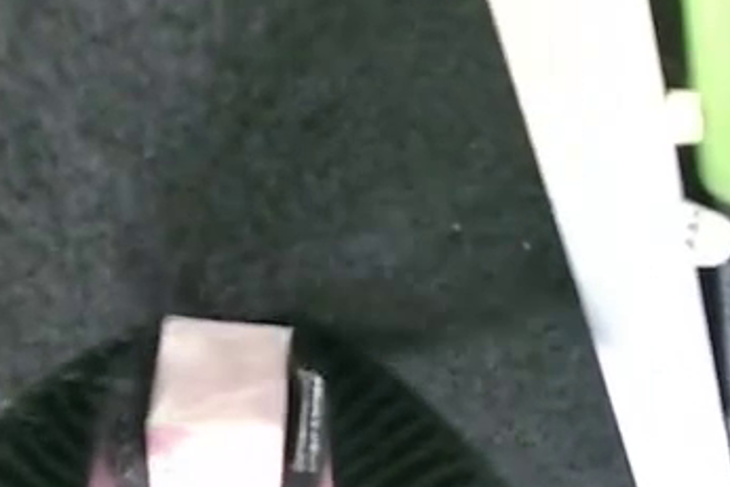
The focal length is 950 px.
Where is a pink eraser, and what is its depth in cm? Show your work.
Position in the image: (220, 391)
Opposite edges: (149, 476), (282, 485)
Size in pixels = √((282 − 149)² + (485 − 476)²) = 133 px
Actual size ≈ 1.7 cm
Depth = focal length × actual size ÷ size in pixels = 950 × 1.7 ÷ 133 = 12.1 cm
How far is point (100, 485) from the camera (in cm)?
10.3
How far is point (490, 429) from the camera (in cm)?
13.3
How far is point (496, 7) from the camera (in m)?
0.084
